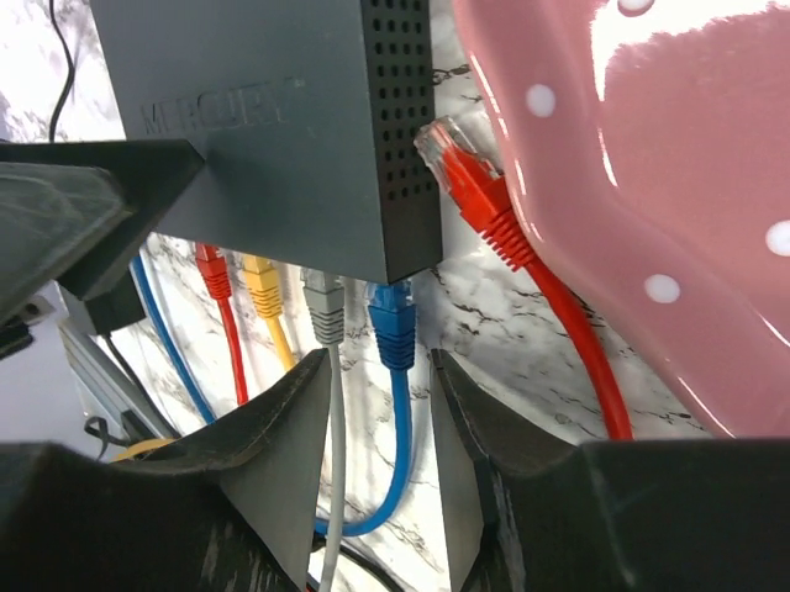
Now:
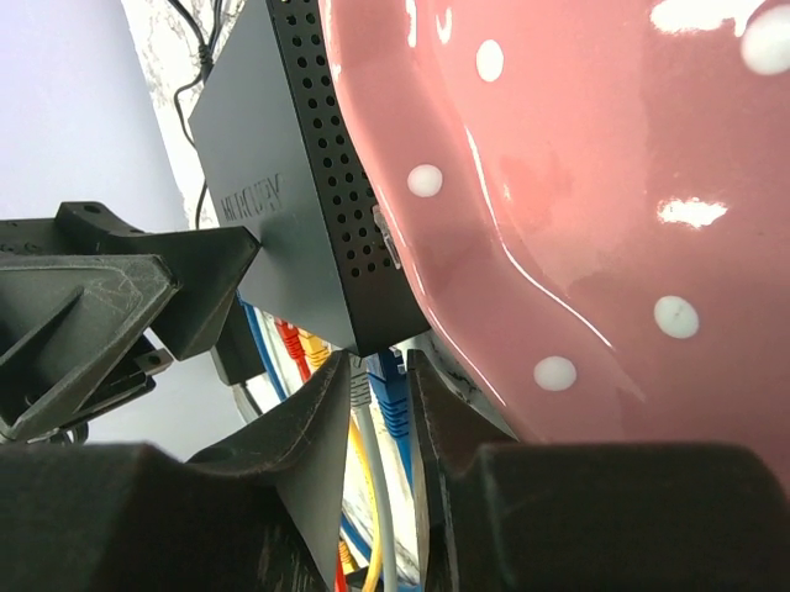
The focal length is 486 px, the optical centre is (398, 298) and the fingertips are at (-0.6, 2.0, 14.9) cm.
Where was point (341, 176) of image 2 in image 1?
[390, 89]
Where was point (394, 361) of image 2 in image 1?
[403, 293]
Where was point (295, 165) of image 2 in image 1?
[334, 70]
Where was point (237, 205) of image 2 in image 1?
[178, 113]
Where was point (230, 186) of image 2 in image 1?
[167, 90]
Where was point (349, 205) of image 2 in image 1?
[393, 122]
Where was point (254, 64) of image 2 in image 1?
out of view
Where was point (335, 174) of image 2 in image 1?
[386, 86]
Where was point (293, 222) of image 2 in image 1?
[300, 136]
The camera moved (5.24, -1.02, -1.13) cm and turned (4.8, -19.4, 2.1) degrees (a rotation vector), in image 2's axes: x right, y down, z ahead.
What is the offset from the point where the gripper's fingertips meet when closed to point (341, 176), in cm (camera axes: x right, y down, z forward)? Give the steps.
Same point in image 1: (390, 89)
Lens distortion: small
Without the rotation = (390, 89) rotated by (-4.8, 19.4, -2.1) degrees = (550, 124)
Parallax in x = 550 − 341 = 209 px
Pixels from centre = 550 − 398 = 152 px
Depth = (focal length × move right − pixels from centre × move ahead) / parallax = (486 × 5.24 − 152 × (-1.13)) / 209 = (2546.64 − (-171.76)) / 209 = 2718.4 / 209 = 13.0 cm
Right of the camera = (x − centre x) × depth / focal length = (341 − 398) × 13.0 / 486 = -1.5 cm
Down from the camera = (y − centre y) × depth / focal length = (176 − 298) × 13.0 / 486 = -3.3 cm
Offset = (right, down, depth) − fingertips = (-1.5, -3.3, 13.0) − (-0.6, 2.0, 14.9) = (-0.9, -5.3, -1.9) cm
Is that point where the fingertips would close? no
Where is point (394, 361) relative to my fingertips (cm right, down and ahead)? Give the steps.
Same point in image 1: (403, 293)
Lens distortion: small
Without the rotation = (403, 293) rotated by (-4.8, 19.4, -2.1) degrees = (576, 332)
Parallax in x = 576 − 394 = 182 px
Pixels from centre = 576 − 398 = 178 px
Depth = (focal length × move right − pixels from centre × move ahead) / parallax = (486 × 5.24 − 178 × (-1.13)) / 182 = (2546.64 − (-201.14)) / 182 = 2747.78 / 182 = 15.1 cm
Right of the camera = (x − centre x) × depth / focal length = (394 − 398) × 15.1 / 486 = -0.1 cm
Down from the camera = (y − centre y) × depth / focal length = (361 − 298) × 15.1 / 486 = 2.0 cm
Offset = (right, down, depth) − fingertips = (-0.1, 2.0, 15.1) − (-0.6, 2.0, 14.9) = (0.5, 0.0, 0.2) cm
Is that point where the fingertips would close? yes
